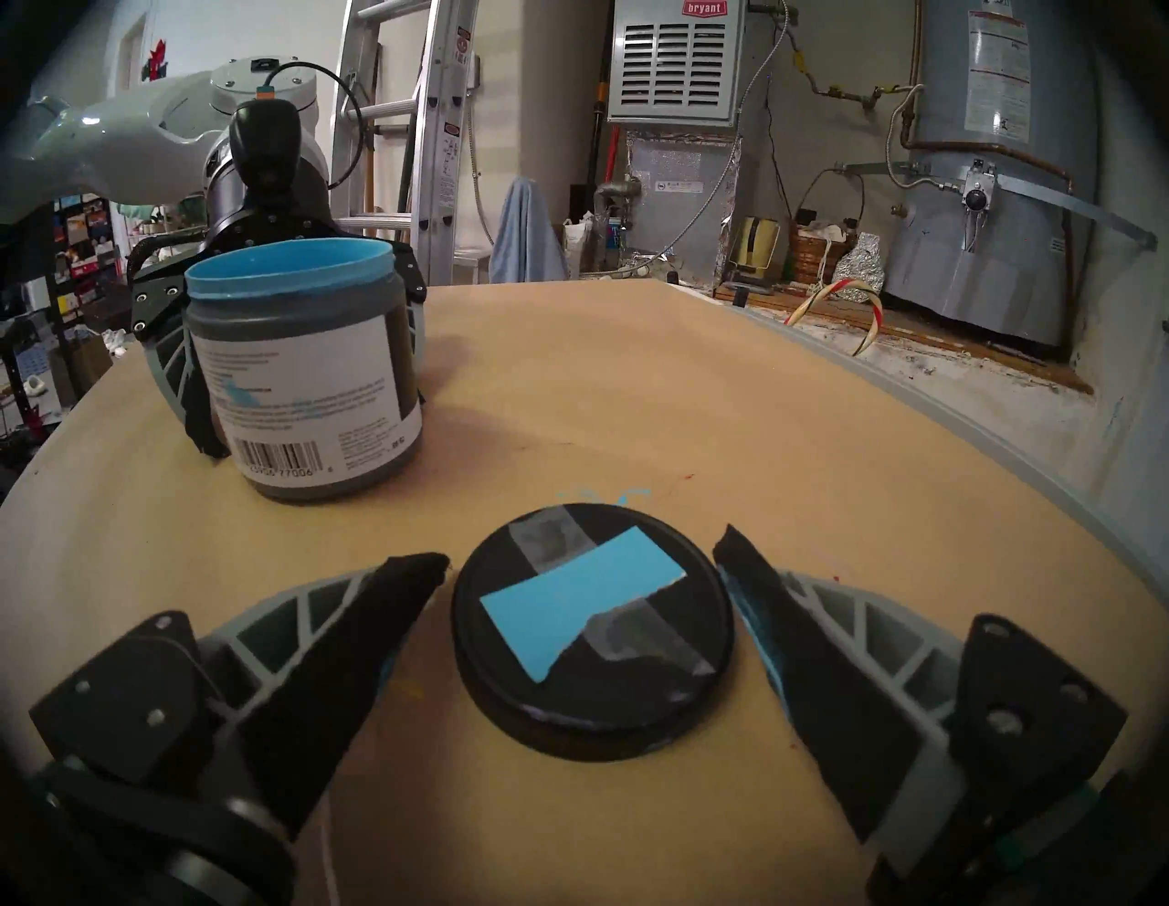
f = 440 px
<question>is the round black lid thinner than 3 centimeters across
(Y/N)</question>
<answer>N</answer>
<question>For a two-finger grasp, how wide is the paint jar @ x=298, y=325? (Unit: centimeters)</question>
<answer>6.6 centimeters</answer>
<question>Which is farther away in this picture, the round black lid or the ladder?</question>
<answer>the ladder</answer>
